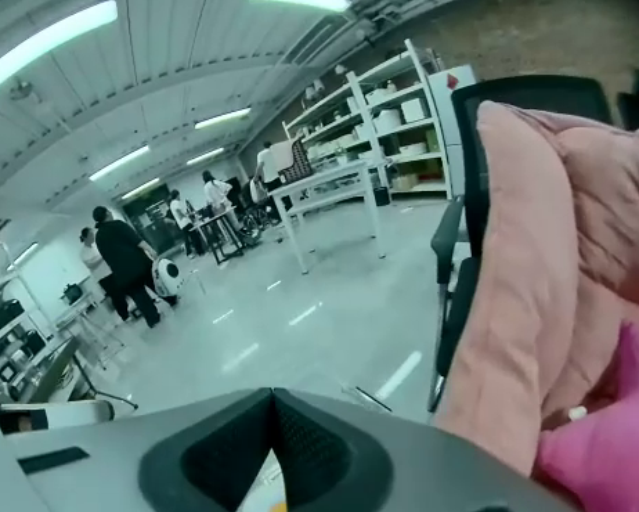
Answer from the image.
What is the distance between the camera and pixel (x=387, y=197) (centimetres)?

317.6 centimetres

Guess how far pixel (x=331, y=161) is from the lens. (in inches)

143.6 inches

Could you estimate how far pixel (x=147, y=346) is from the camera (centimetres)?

151.6 centimetres

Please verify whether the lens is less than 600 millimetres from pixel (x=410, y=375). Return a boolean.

false

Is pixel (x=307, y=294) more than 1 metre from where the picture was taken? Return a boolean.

true

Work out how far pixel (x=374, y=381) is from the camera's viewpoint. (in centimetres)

80.0 centimetres

